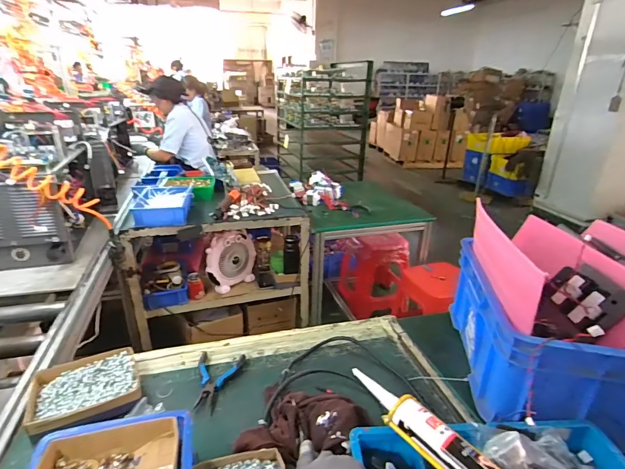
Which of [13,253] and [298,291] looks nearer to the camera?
[13,253]

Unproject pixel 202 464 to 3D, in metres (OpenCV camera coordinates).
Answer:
(-0.162, 0.338, 0.545)

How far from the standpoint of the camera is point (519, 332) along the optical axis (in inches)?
24.59

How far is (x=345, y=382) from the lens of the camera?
77.6cm

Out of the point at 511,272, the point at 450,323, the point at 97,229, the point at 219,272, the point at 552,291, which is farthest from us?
the point at 219,272

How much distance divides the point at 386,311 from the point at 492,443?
1.641 metres

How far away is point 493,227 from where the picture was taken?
0.766 m

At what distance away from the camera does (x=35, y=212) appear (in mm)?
1109

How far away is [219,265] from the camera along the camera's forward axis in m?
1.845

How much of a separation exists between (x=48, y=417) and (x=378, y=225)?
1.657 metres

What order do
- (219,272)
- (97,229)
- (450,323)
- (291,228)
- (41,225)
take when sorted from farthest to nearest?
(291,228)
(219,272)
(97,229)
(41,225)
(450,323)

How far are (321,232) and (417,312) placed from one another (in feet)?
3.113

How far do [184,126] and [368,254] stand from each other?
149.3 cm

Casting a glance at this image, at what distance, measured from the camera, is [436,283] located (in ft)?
6.300

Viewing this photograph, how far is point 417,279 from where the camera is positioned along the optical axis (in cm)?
199.4

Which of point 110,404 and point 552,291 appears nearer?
point 110,404

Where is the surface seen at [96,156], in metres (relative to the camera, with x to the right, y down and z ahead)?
(-0.960, -0.348, 1.659)

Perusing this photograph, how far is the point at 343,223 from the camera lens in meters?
1.923

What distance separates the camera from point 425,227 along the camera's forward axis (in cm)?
201.7

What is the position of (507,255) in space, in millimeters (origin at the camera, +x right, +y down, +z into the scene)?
(348, 39, 680)

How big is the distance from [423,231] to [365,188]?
0.582 metres

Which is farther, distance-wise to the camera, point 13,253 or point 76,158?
point 76,158

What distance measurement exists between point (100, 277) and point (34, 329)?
35.5 centimetres
